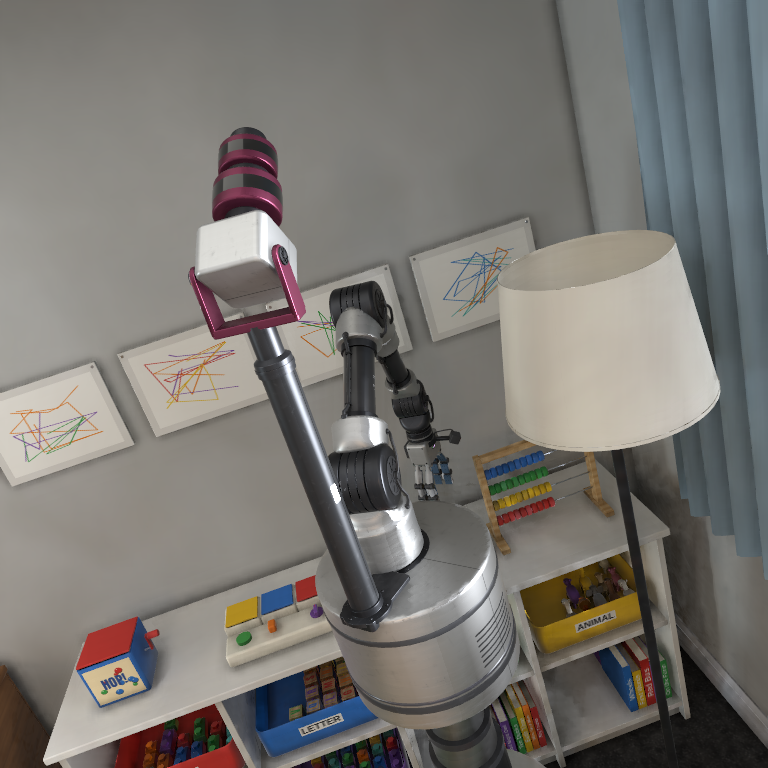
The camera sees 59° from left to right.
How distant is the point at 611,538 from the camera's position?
1.743m

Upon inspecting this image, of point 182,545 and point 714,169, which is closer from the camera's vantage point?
point 714,169

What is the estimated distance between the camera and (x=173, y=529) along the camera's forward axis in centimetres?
194.6

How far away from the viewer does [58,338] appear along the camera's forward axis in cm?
171.2

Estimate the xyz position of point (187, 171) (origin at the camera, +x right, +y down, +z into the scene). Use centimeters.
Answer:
(-47.6, -51.4, 163.5)

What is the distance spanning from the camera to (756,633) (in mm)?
1741

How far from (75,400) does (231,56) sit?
3.081ft

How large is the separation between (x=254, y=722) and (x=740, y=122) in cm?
185.0

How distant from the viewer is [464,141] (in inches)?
67.99

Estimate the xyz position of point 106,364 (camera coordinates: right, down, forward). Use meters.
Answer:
(-0.721, -0.051, 1.755)

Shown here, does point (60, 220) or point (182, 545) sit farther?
point (182, 545)

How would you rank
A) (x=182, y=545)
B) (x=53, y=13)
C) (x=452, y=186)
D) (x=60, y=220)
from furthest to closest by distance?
(x=182, y=545) → (x=452, y=186) → (x=60, y=220) → (x=53, y=13)

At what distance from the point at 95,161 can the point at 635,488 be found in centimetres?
182.6

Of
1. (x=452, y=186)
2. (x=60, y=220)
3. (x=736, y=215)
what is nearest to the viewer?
(x=736, y=215)

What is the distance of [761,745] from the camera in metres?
1.882

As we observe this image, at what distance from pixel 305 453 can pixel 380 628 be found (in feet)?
1.124

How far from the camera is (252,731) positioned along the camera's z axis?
185.7cm

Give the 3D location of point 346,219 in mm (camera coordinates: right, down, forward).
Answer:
(-97, -424, 1740)

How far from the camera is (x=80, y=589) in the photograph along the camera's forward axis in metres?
1.957

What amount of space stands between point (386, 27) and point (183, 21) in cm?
46.7

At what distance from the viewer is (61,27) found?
1.492m

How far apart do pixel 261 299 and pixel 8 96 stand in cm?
100.4

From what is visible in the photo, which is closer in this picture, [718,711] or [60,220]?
[60,220]
